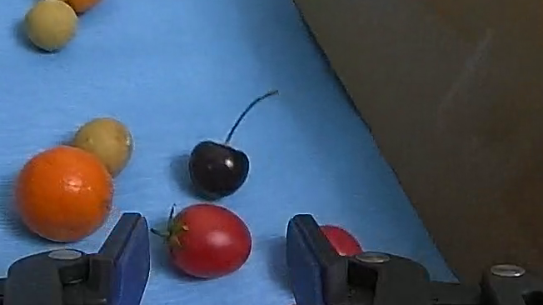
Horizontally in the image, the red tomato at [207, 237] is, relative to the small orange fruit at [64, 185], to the right.
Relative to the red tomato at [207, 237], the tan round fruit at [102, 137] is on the left in the image.
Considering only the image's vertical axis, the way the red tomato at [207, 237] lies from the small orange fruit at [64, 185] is down.
